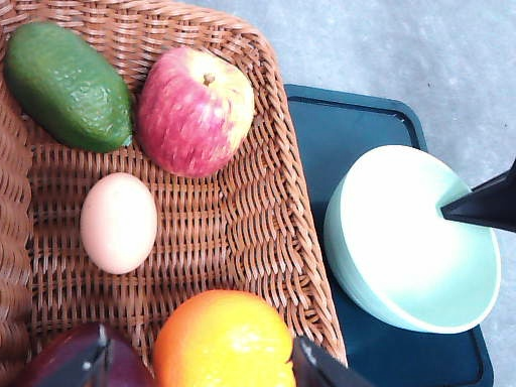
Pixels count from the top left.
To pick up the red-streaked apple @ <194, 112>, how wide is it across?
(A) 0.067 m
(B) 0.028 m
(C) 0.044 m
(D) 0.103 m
(A)
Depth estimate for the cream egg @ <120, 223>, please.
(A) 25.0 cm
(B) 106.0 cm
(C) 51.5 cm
(A)
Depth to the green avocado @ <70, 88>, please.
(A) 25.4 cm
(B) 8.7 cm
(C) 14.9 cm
(A)
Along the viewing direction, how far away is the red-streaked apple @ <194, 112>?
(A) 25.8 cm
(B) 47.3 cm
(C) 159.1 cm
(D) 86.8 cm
(A)
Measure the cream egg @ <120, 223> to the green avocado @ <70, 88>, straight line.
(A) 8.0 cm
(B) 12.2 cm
(A)
